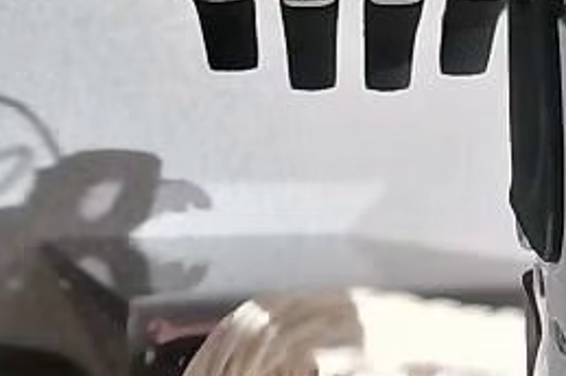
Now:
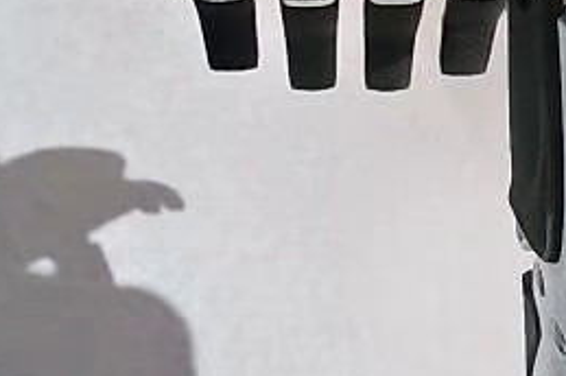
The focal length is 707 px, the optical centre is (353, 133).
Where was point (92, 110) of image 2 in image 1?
out of view
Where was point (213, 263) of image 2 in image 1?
[117, 62]
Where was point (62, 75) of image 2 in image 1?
out of view
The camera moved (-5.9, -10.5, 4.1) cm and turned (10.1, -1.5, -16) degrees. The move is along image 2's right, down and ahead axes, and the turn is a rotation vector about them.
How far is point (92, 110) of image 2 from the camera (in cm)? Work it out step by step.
Same point in image 1: out of view, so can't triangulate
Estimated depth ≈ 53.0 cm
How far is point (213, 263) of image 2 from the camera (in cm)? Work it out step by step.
Same point in image 1: (117, 62)
Lens distortion: small
With the camera's turn undone = (117, 62) rotated by (-10.1, 1.5, 16) degrees = (150, 127)
Parallax in y = 127 - 263 = -136 px
Pixels from centre = 127 - 133 = -6 px
Depth = (focal length × move down - pixels from centre × move ahead) / parallax = (707 × (-10.5) - (-6) × 4.1) / (-136) = (-7423.5 - (-24.6)) / (-136) = -7398.9 / (-136) = 54.4 cm
